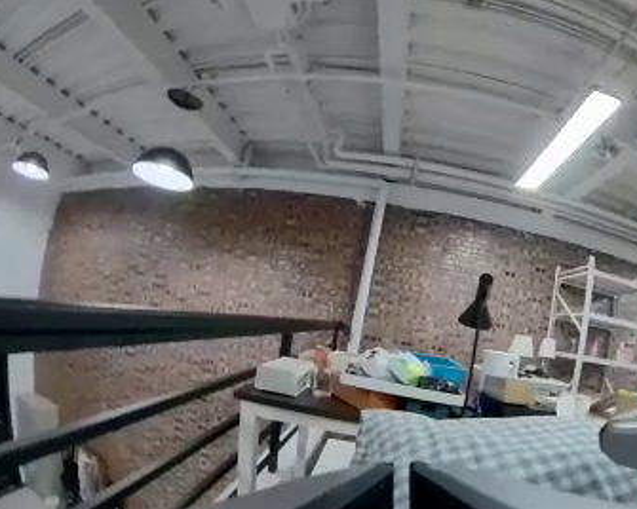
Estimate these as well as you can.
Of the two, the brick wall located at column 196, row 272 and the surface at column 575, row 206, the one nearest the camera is the surface at column 575, row 206.
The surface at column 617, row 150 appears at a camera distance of 1.32 metres.
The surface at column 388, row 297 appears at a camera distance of 2.97 metres.
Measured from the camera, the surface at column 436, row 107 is 2.38 metres away.
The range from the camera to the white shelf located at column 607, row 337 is 2.18 metres.
